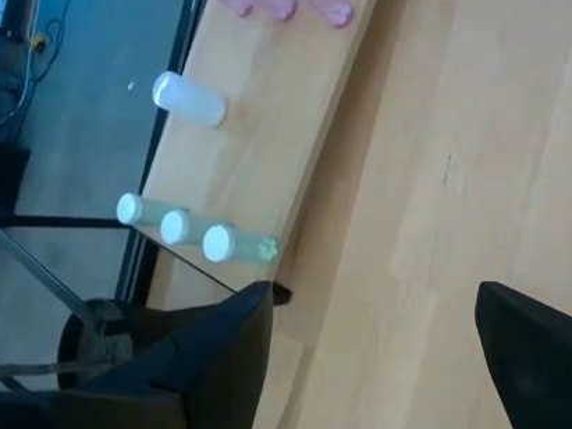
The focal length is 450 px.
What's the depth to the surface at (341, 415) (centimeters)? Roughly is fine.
roughly 37 cm
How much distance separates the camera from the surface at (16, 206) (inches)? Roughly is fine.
roughly 108 in
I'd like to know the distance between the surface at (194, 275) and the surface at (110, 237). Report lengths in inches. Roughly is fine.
roughly 70 in
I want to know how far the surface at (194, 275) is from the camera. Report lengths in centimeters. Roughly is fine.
roughly 50 cm
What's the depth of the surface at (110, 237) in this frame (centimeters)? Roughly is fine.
roughly 214 cm
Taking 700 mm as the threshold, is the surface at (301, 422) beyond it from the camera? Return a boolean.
false
